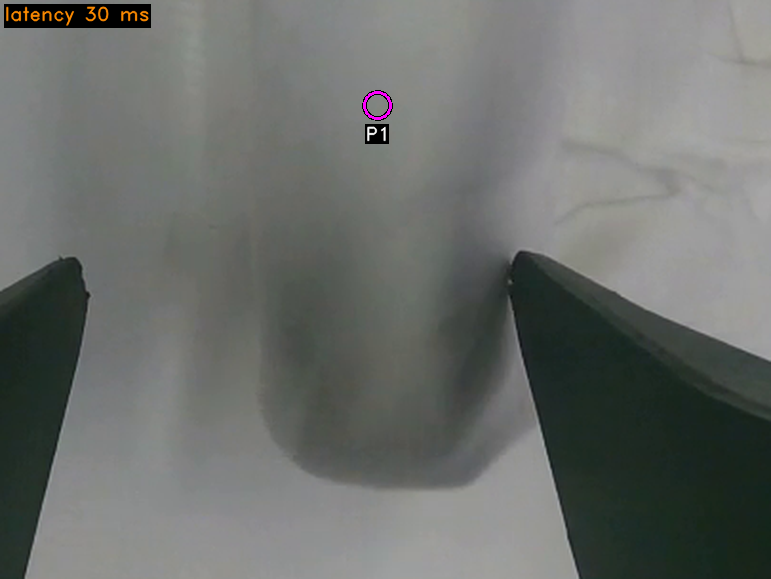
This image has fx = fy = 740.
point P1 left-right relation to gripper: Right.
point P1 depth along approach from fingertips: 0.041 m.
